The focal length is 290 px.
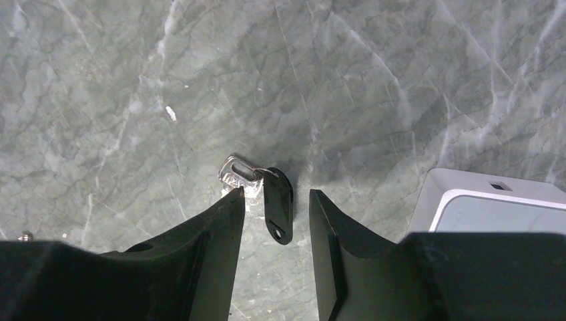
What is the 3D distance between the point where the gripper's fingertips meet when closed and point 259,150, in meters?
0.026

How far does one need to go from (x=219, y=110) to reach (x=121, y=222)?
0.349ft

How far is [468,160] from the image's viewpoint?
0.146 metres

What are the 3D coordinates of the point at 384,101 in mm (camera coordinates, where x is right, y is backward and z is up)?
(46, -139, 27)

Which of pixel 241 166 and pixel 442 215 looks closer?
pixel 442 215

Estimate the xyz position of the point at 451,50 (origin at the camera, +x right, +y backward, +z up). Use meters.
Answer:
(0.072, -0.127, 0.048)

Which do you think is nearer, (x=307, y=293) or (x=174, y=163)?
(x=174, y=163)

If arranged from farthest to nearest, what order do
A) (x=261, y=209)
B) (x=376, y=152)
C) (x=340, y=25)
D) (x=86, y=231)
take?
(x=86, y=231), (x=261, y=209), (x=376, y=152), (x=340, y=25)

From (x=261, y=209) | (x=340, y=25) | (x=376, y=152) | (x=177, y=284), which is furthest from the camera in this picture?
(x=261, y=209)

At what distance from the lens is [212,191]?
0.170 m

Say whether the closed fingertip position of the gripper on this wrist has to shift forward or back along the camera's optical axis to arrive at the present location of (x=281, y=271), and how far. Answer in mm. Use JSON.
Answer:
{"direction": "forward", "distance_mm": 41}

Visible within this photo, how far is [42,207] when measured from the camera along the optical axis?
0.625 feet

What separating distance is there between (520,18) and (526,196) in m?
0.077

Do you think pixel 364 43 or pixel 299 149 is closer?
pixel 364 43

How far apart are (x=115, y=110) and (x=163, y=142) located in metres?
0.030

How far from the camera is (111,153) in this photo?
167 millimetres

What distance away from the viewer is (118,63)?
0.145 metres

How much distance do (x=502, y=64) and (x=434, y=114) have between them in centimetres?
3.4

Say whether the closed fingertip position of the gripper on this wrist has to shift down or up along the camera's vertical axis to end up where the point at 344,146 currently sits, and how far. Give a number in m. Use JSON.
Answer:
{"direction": "up", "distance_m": 0.025}

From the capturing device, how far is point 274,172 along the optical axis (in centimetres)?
15.4

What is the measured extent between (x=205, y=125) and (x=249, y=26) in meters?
0.055

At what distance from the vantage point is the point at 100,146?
0.166 m

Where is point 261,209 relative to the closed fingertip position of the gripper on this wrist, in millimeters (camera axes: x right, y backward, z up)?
(-10, -23, -11)

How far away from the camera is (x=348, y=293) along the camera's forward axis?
0.056 m

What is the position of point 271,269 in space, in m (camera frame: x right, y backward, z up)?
(-0.011, -0.190, -0.072)

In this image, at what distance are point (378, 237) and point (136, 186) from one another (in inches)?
5.89

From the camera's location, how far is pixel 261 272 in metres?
0.193
